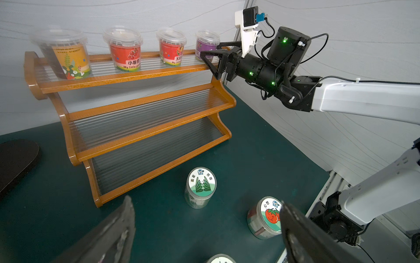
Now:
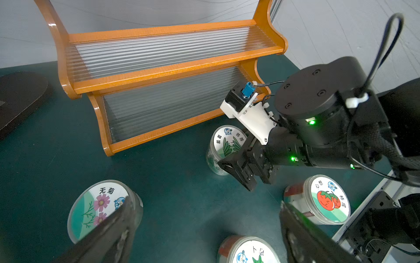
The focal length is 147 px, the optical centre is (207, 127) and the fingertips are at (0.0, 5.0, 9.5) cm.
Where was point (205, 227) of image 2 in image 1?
[185, 257]
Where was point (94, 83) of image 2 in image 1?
[93, 152]
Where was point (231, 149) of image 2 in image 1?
[201, 186]
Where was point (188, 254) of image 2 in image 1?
out of view
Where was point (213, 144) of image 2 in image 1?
[188, 182]
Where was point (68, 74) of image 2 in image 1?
[73, 148]
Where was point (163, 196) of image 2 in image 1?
[148, 236]
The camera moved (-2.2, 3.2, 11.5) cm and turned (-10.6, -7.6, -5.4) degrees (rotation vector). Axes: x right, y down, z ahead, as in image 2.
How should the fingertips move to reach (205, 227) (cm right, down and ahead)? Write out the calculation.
Match in image 1: (185, 257)
Lens distortion: small, but non-square pixels can throw off triangulation
Estimated depth ~ 29.9 cm
Right of the camera ~ -0.4 cm
Down from the camera ~ 19.1 cm
Offset = (right, down, depth) - fingertips = (-0.4, 19.1, 29.9) - (0.0, 5.0, 9.5) = (-0.4, 14.1, 20.4) cm
If I closed now, would that point be between the fingertips? no
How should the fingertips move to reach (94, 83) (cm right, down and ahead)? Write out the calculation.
Match in image 1: (93, 152)
Lens distortion: small, but non-square pixels can throw off triangulation
Estimated depth ~ 23.5 cm
Right of the camera ~ -18.0 cm
Down from the camera ~ -6.5 cm
Offset = (right, down, depth) - fingertips = (-18.0, -6.5, 23.5) - (0.0, 5.0, 9.5) = (-18.0, -11.5, 14.0) cm
If I closed now, would that point be between the fingertips? no
